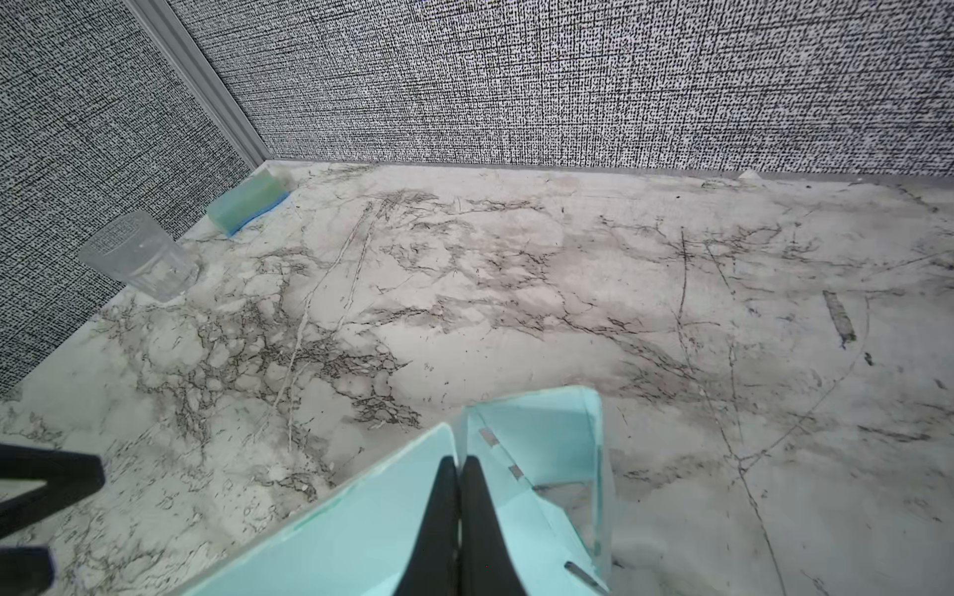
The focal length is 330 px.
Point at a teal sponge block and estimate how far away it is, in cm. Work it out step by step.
Pixel: (260, 193)
Opposite edges: (237, 186), (257, 216)
Apparent span = √((257 − 237)² + (216 − 186)²) = 36 px
Actual span ≈ 5.7 cm
Depth = focal length × actual span / apparent span = 330 × 5.7 / 36 = 52.2 cm
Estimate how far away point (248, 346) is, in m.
0.36
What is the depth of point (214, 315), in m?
0.41
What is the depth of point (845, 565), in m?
0.17
